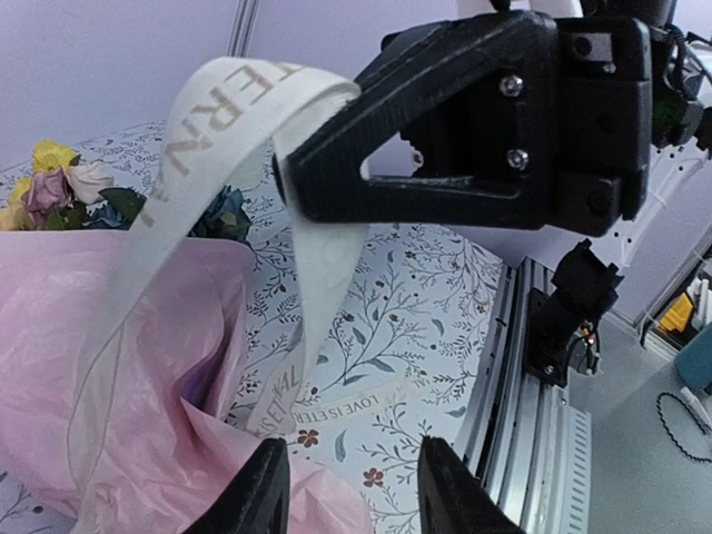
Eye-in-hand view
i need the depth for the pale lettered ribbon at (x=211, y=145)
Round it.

7 cm.

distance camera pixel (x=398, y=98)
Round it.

8 cm.

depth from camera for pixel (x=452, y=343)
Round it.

43 cm.

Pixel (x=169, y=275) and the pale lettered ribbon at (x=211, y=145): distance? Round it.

20 cm.

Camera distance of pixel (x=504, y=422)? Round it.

36 cm.

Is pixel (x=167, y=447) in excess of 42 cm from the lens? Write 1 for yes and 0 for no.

0

